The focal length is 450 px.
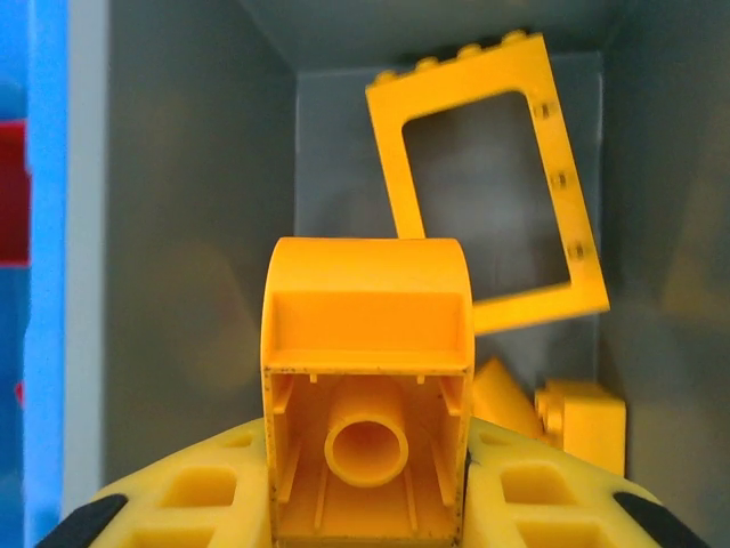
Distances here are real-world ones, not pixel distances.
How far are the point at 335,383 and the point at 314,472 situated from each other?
0.016 m

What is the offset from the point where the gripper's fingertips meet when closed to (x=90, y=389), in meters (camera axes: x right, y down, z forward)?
(-0.058, -0.011, 0.001)

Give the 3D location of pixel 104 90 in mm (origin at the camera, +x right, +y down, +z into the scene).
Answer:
(-54, -39, 93)

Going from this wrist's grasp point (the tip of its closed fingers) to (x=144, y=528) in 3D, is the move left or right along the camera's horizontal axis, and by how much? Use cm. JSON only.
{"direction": "left", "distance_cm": 2.8}

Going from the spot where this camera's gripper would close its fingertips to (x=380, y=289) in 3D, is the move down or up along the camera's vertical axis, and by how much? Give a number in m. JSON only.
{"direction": "up", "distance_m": 0.033}

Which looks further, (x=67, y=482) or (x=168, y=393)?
(x=168, y=393)

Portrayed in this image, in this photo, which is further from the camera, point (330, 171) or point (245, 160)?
point (330, 171)

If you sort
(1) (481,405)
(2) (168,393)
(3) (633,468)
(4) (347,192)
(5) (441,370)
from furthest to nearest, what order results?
(4) (347,192) > (1) (481,405) > (3) (633,468) > (2) (168,393) > (5) (441,370)

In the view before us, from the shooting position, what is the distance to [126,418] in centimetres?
10.1

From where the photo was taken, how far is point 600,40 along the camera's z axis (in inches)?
6.64

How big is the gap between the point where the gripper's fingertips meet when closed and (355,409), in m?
0.032

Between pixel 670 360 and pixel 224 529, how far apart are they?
12.0 cm

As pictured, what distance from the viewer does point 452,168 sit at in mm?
183

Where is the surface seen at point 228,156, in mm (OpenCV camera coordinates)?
(-42, -38, 144)

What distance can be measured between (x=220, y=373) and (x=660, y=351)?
13.1 centimetres

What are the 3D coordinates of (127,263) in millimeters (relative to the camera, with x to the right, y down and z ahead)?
(-53, -3, 101)

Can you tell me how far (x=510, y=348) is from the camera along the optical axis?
0.183 m

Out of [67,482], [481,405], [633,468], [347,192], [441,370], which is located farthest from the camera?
[347,192]

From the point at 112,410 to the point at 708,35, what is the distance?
16.2 centimetres

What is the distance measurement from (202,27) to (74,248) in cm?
7.5

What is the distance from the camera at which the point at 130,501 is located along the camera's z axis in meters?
0.061

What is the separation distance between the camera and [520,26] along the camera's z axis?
0.527 ft

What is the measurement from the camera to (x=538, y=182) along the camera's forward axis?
6.89 inches

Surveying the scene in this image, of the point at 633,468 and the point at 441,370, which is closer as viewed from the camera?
the point at 441,370

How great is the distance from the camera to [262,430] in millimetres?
83

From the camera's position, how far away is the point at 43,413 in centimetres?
10.0

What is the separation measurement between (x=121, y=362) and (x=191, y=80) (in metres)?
0.077
